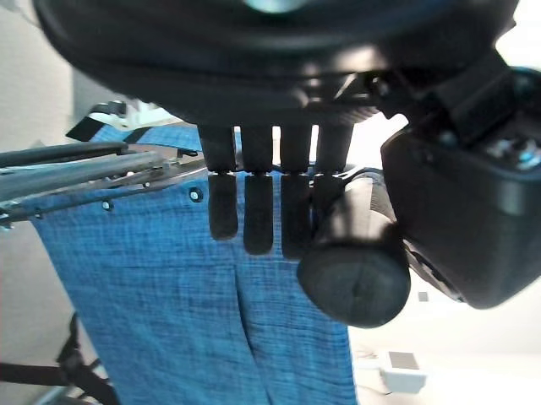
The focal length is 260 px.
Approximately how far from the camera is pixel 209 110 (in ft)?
0.229

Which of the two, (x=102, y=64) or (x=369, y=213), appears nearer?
(x=102, y=64)

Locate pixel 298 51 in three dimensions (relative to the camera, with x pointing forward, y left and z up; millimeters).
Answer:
(50, -3, 32)

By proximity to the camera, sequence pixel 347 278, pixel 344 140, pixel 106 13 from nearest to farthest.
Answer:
pixel 106 13 → pixel 347 278 → pixel 344 140

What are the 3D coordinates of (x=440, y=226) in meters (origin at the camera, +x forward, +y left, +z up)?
(0.066, -0.041, -0.004)

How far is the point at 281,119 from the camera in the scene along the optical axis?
7.9 centimetres

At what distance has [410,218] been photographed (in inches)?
2.85

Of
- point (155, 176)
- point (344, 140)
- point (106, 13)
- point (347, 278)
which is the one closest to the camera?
point (106, 13)

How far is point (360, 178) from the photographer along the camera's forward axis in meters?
0.115

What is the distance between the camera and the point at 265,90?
60mm

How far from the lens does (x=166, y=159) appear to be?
0.672 ft

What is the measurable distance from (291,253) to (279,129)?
0.179 ft

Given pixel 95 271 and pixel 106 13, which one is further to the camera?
pixel 95 271

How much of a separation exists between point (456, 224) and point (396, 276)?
1.9 centimetres

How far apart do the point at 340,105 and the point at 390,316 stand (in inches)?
2.41

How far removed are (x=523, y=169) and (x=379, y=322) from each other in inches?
1.97

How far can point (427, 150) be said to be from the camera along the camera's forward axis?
5.9cm

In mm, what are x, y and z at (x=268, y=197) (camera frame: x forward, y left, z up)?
(122, 7, 7)

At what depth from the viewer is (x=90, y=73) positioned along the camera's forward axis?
0.055 metres

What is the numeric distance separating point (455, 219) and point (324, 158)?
5.6 centimetres

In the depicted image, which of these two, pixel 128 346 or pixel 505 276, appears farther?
pixel 128 346

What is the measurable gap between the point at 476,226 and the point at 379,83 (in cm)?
4.0

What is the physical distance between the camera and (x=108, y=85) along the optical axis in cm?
5.9
